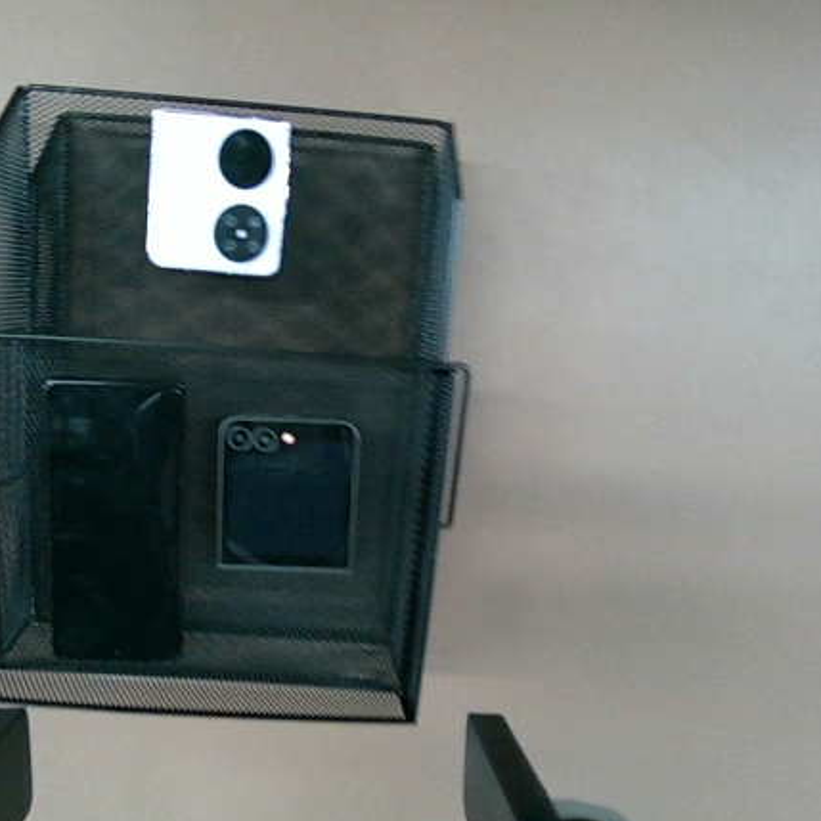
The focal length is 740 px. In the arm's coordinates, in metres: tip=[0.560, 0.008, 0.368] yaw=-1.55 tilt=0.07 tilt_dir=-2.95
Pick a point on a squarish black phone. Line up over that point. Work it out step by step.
Squarish black phone: at (288, 496)
Spot straight below the gripper: (272, 494)
Offset right in the picture ≈ 0.008 m
Offset up in the picture ≈ -0.001 m
Picture right, in the arm's axes = (cos(yaw), sin(yaw)) = (cos(-1.55), sin(-1.55)) = (0.021, -1.000)
Picture up, in the arm's axes = (-sin(yaw), cos(yaw)) = (1.000, 0.021)
Move = offset right × picture right + offset up × picture up = 0.008 × (0.021, -1.000) + (-0.001) × (1.000, 0.021) = (-0.001, -0.008) m
Target = tip + move = (0.560, 0.008) + (-0.001, -0.008) = (0.559, 0.000) m
Length of the move = √((-0.001)² + (-0.008)²) = 0.008 m
Lined up to begin with (within 0.02 m)? 0.008 < 0.02, so yes
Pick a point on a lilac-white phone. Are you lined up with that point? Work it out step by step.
Lilac-white phone: at (221, 192)
Spot straight below the gripper: (272, 494)
Offset right in the picture ≈ -0.027 m
Offset up in the picture ≈ 0.161 m
Picture right, in the arm's axes = (cos(yaw), sin(yaw)) = (cos(-1.55), sin(-1.55)) = (0.021, -1.000)
Picture up, in the arm's axes = (-sin(yaw), cos(yaw)) = (1.000, 0.021)
Move = offset right × picture right + offset up × picture up = -0.027 × (0.021, -1.000) + 0.161 × (1.000, 0.021) = (0.160, 0.030) m
Target = tip + move = (0.560, 0.008) + (0.160, 0.030) = (0.720, 0.038) m
Length of the move = √(0.160² + 0.030²) = 0.163 m
Lined up (within 0.02 m)? 0.163 ≥ 0.02, so no
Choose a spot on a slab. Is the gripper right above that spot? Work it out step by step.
Slab: at (117, 515)
Spot straight below the gripper: (272, 494)
Offset right in the picture ≈ -0.082 m
Offset up in the picture ≈ -0.010 m
Picture right, in the arm's axes = (cos(yaw), sin(yaw)) = (cos(-1.55), sin(-1.55)) = (0.021, -1.000)
Picture up, in the arm's axes = (-sin(yaw), cos(yaw)) = (1.000, 0.021)
Move = offset right × picture right + offset up × picture up = -0.082 × (0.021, -1.000) + (-0.010) × (1.000, 0.021) = (-0.012, 0.082) m
Target = tip + move = (0.560, 0.008) + (-0.012, 0.082) = (0.548, 0.090) m
Length of the move = √((-0.012)² + 0.082²) = 0.083 m
Lined up (within 0.02 m)? 0.083 ≥ 0.02, so no
